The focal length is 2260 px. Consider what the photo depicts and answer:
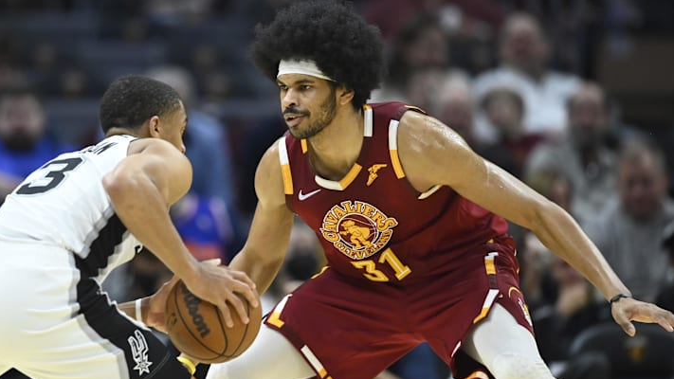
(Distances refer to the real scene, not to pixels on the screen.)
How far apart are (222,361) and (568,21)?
13.8 m

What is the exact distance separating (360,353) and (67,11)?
1311 centimetres

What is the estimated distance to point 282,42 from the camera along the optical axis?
1030 cm

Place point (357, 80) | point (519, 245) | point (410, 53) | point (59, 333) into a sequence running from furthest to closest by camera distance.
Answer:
point (410, 53), point (519, 245), point (357, 80), point (59, 333)

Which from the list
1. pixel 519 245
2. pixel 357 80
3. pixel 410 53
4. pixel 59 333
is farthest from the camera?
pixel 410 53

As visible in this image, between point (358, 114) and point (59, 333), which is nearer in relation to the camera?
point (59, 333)

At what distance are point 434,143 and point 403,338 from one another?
47.6 inches

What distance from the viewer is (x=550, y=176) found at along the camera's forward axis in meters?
17.4

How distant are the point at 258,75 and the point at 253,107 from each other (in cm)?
133

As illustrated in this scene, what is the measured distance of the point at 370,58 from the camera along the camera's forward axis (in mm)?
10586

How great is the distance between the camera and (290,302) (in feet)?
35.3

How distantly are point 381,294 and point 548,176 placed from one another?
22.9ft

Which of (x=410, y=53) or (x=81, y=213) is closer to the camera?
(x=81, y=213)

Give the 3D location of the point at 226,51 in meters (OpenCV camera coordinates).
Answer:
(-1.09, -1.35, 22.20)

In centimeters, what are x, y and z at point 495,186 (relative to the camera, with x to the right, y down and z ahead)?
(69, -1, 989)

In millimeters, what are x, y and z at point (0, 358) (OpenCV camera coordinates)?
(-1323, 665, 8907)

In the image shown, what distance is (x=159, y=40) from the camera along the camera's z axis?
2241 cm

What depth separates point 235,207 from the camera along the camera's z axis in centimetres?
1973

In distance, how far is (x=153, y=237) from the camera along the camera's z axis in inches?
337

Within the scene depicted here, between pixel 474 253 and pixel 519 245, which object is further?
pixel 519 245

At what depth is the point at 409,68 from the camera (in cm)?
1947

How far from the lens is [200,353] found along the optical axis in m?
9.42

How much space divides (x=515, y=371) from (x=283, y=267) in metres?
6.47
